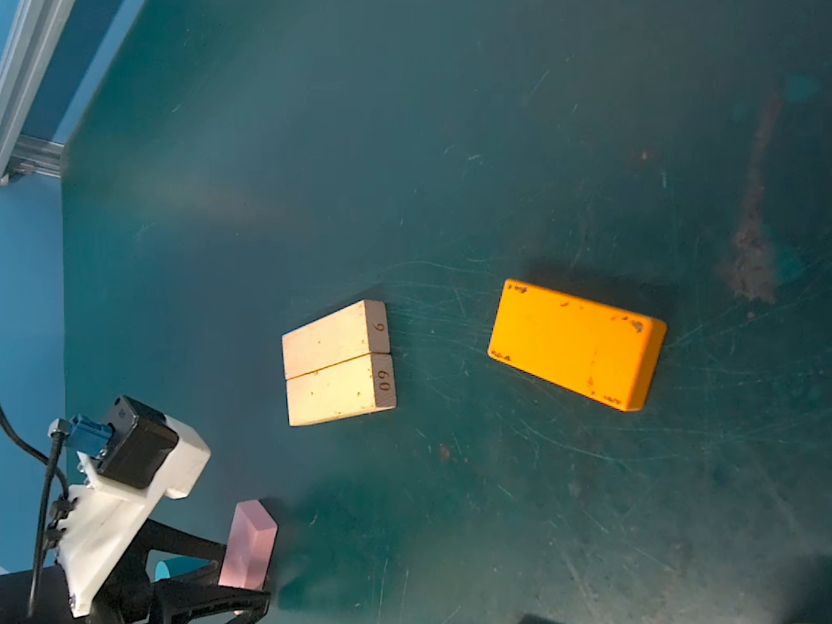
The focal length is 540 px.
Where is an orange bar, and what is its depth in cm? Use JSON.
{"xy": [586, 345], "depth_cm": 17.8}
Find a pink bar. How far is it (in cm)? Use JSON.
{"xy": [251, 538], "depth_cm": 33.2}
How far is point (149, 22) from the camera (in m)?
0.510
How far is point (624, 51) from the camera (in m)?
0.185
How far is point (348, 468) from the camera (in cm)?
28.6
